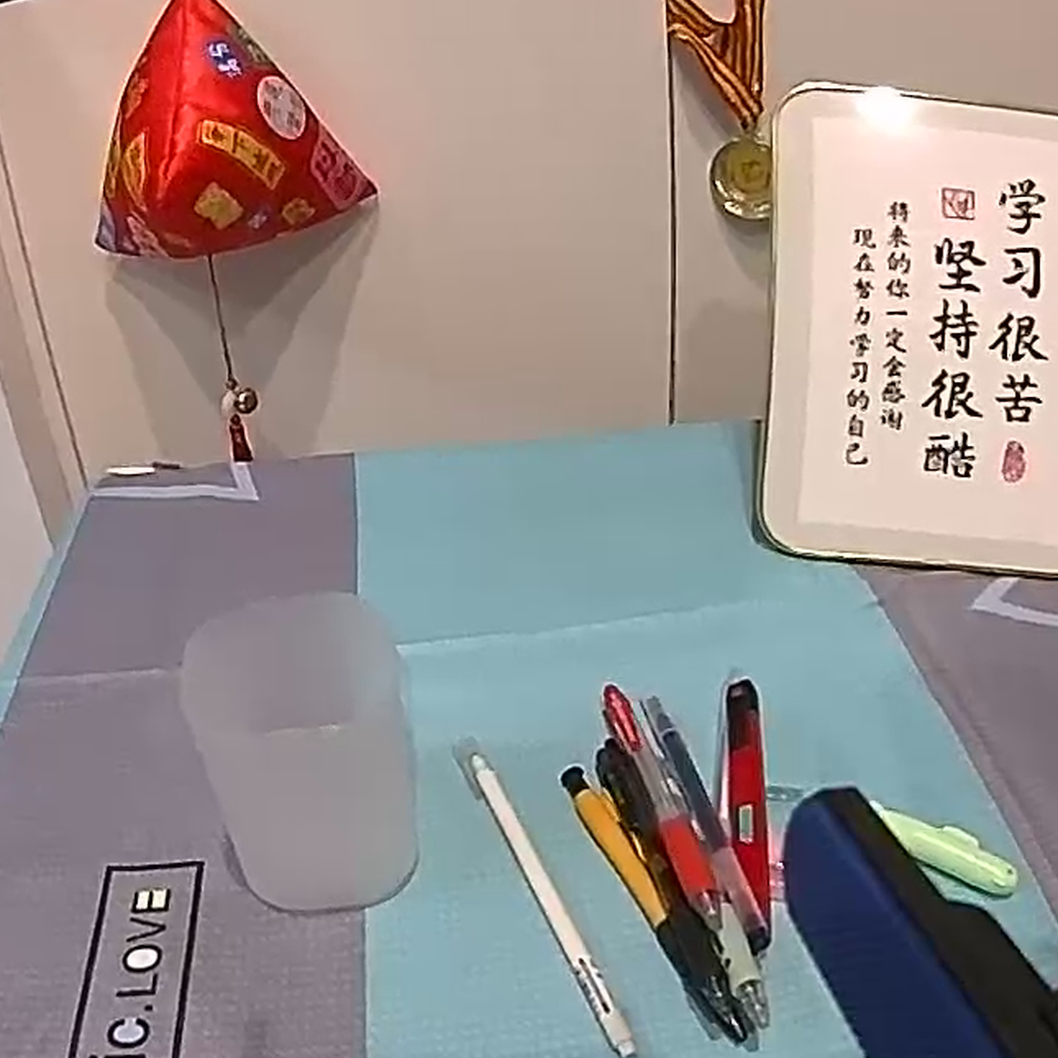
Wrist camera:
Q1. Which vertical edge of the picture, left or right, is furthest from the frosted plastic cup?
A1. right

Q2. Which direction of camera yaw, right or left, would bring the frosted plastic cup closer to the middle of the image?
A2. left

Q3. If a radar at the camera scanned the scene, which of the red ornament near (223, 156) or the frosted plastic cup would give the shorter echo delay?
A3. the frosted plastic cup

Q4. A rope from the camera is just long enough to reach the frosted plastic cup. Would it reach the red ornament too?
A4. no

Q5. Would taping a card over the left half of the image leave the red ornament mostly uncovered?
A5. no

